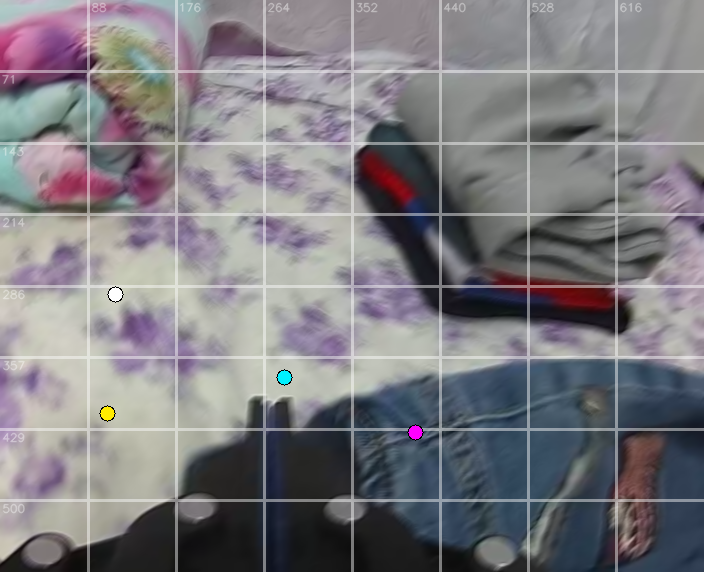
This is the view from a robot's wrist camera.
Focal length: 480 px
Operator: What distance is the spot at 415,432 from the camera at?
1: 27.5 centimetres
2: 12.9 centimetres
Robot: 2
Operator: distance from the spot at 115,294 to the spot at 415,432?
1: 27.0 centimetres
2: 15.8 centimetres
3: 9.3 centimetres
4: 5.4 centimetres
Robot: 2
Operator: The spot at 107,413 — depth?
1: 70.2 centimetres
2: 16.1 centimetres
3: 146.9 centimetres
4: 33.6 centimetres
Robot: 2
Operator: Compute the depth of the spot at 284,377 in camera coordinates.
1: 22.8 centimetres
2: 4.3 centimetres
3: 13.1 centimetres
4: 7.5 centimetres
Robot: 1
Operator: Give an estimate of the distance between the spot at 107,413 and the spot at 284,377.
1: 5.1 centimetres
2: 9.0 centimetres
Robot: 2
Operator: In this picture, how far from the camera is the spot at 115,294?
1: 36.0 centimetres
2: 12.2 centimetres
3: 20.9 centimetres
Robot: 3
